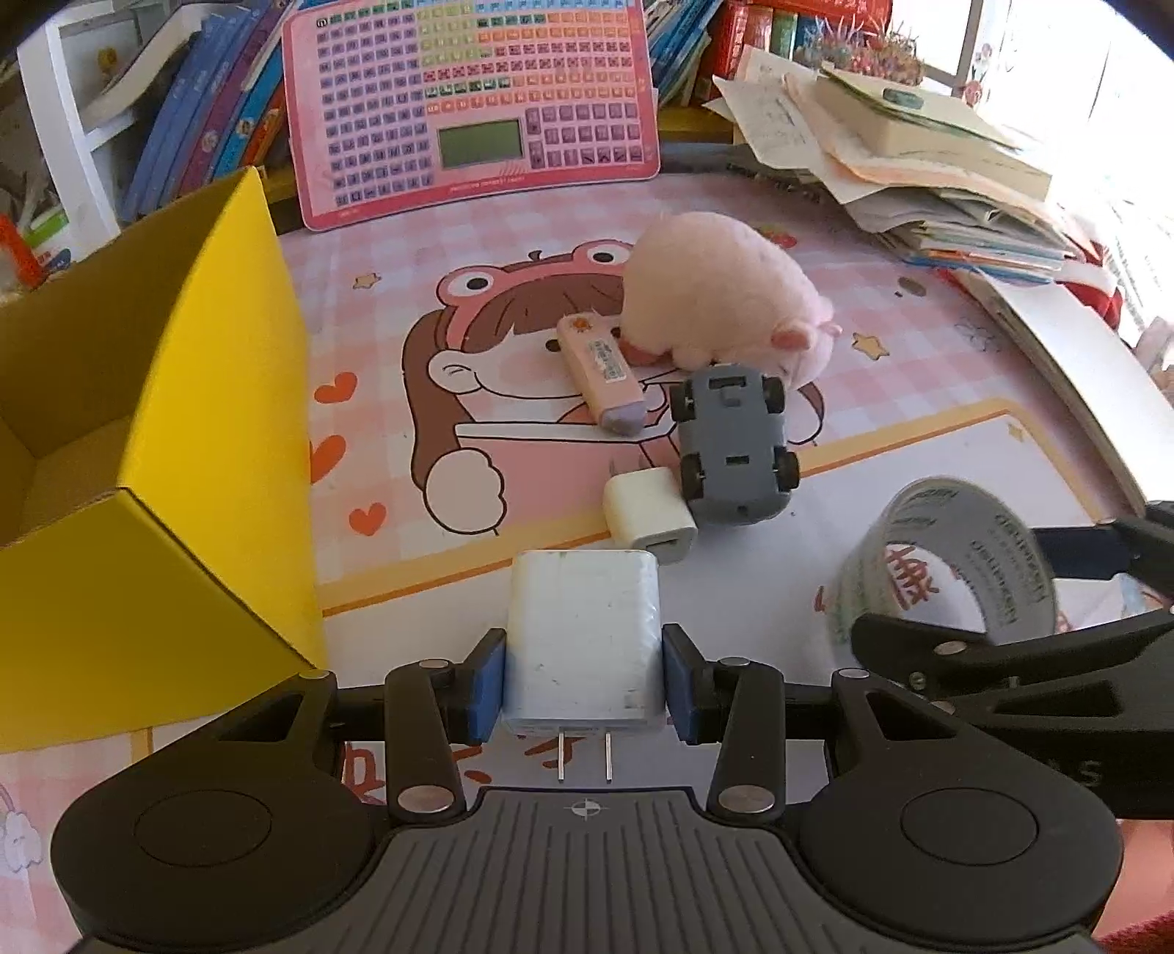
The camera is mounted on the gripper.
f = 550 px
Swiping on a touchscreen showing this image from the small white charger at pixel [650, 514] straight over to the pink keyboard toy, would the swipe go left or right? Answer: Left
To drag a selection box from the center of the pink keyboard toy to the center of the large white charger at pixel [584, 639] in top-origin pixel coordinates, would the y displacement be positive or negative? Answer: Positive
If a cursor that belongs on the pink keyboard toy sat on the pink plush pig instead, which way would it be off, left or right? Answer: Right
